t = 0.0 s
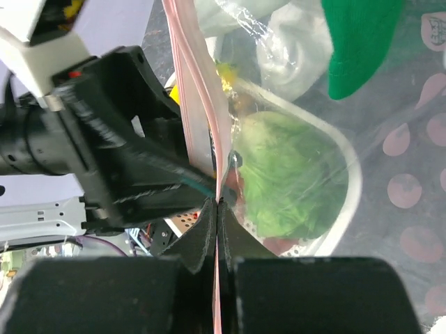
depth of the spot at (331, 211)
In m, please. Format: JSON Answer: {"answer_m": 0.270}
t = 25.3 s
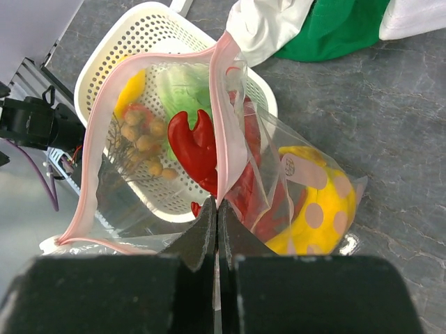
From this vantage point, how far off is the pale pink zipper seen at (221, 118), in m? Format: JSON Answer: {"answer_m": 0.136}
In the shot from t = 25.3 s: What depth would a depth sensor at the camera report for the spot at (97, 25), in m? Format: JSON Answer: {"answer_m": 0.616}
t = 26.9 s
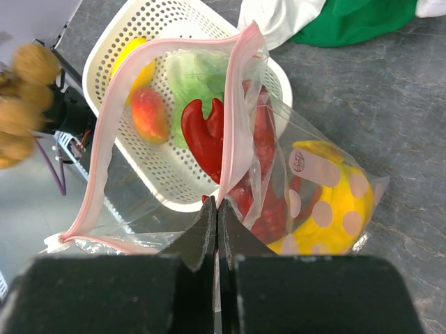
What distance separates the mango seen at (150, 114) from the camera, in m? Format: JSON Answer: {"answer_m": 0.451}
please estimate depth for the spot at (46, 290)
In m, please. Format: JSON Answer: {"answer_m": 0.032}
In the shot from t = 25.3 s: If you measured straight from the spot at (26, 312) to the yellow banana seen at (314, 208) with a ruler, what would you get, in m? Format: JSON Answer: {"answer_m": 0.277}
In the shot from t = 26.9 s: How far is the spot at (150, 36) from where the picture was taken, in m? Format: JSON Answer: {"answer_m": 0.503}
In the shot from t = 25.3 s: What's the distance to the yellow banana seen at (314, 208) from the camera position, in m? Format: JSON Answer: {"answer_m": 0.280}
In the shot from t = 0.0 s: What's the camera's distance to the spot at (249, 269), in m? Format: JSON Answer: {"answer_m": 0.034}
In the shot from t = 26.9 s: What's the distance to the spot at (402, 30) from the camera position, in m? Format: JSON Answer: {"answer_m": 0.359}
